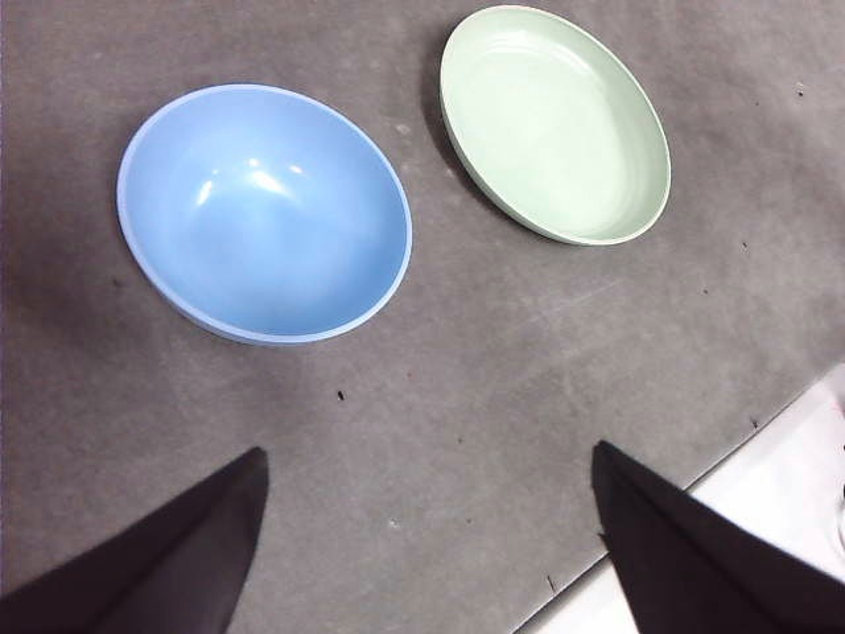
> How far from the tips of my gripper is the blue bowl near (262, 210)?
I estimate 9.8 in.
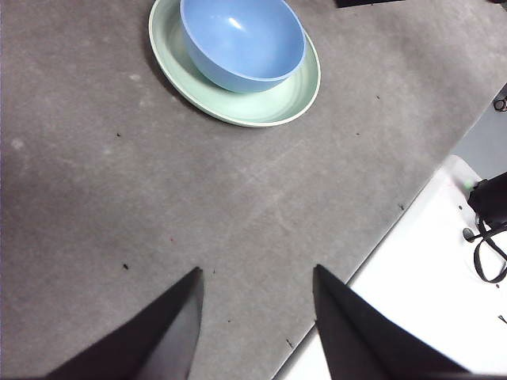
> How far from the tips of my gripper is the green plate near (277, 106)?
I estimate 12.8 in.
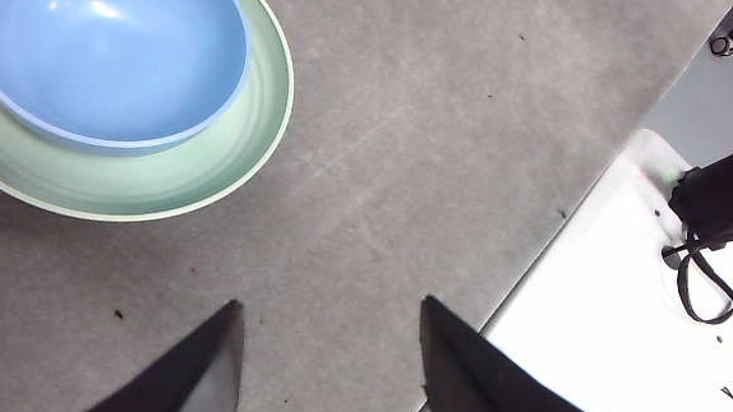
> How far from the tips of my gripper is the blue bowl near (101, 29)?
I estimate 11.3 in.
